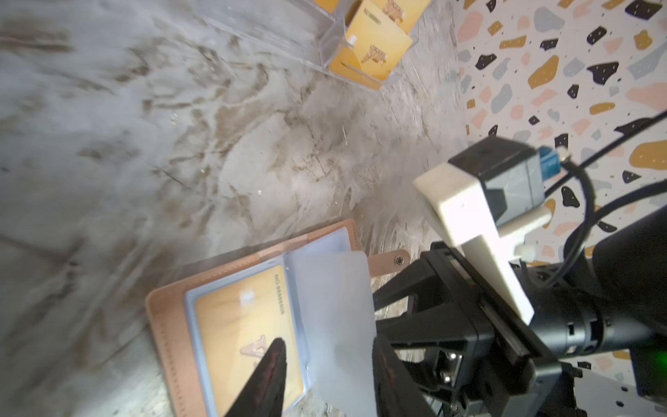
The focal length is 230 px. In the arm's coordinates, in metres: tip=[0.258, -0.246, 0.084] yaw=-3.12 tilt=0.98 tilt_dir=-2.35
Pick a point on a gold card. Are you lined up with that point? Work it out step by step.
Gold card: at (244, 313)
Going straight down, the gripper lands at: (250, 320)
Gap right in the picture ≈ -0.004 m
Gap up in the picture ≈ 0.005 m
Picture right, in the arm's axes = (cos(yaw), sin(yaw)) = (cos(-3.12), sin(-3.12)) = (-1.000, -0.022)
Picture up, in the arm's axes = (-sin(yaw), cos(yaw)) = (0.022, -1.000)
Move = gap right × picture right + gap up × picture up = -0.004 × (-1.000, -0.022) + 0.005 × (0.022, -1.000) = (0.004, -0.005) m
Target = tip + move = (0.258, -0.246) + (0.004, -0.005) = (0.262, -0.251) m
Length of the move = √(0.004² + (-0.005)²) = 0.006 m
Lined up (within 0.02 m)? 0.006 < 0.02, so yes
